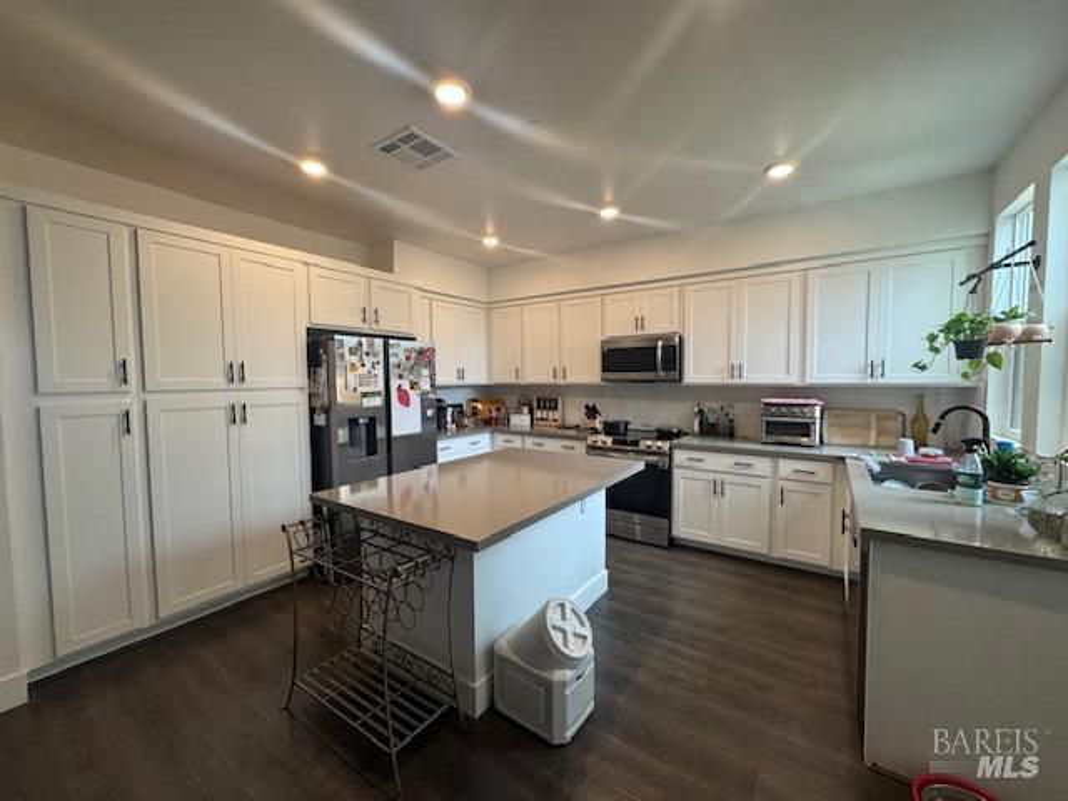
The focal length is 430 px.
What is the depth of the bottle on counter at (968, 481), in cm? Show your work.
Opposite edges: (972, 450), (968, 504)
Physical size ~ 22.3 cm
Size in the image = sqrt((972 - 968)**2 + (504 - 450)**2) = 54 px
Distance = focal length * physical size / size in the image = 430 * 22.3 / 54 = 177.6 cm
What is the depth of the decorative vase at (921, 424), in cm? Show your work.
Opposite edges: (920, 393), (920, 448)
Physical size ~ 38.2 cm
Size in the image = 448 - 393 = 55 px
Distance = focal length * physical size / size in the image = 430 * 38.2 / 55 = 298.7 cm
